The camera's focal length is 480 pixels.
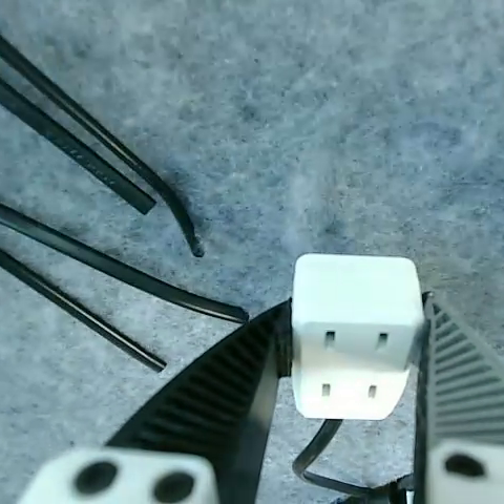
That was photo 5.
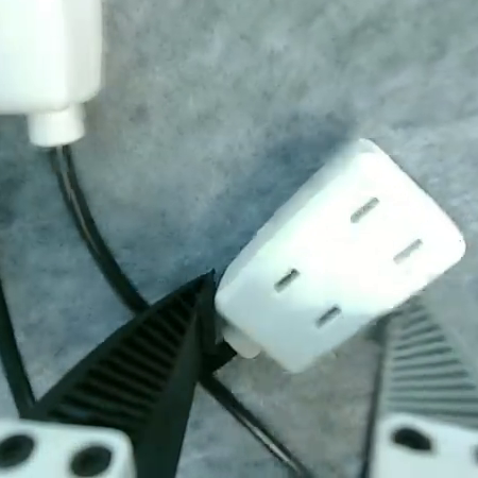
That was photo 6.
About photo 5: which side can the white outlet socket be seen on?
Right.

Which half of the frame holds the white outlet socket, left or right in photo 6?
Right.

